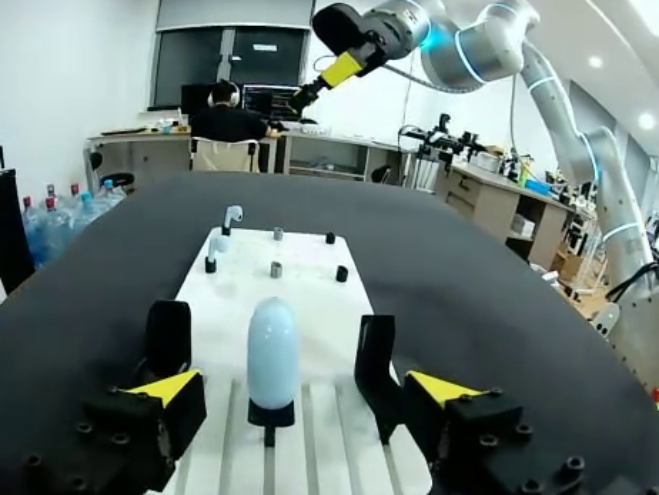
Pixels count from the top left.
estimated depth of the spot at pixel column 194, row 57 - 236.0 cm.
nearer item, the spot at pixel column 378, row 300 vs the spot at pixel column 295, row 193 - The spot at pixel column 378, row 300.
which nearer the spot at pixel column 207, row 478 or the spot at pixel column 414, row 99 - The spot at pixel column 207, row 478.
the spot at pixel column 479, row 74 range from camera - 37.4 cm.
distance between the spot at pixel column 479, row 74 and the spot at pixel column 295, row 193 - 39.6 cm.
depth of the spot at pixel column 294, row 263 - 29.5 cm.
the spot at pixel column 207, row 478 / the spot at pixel column 194, row 57 distance - 329.3 cm.
direct distance the spot at pixel column 414, row 99–the spot at pixel column 294, row 263 - 293.2 cm.
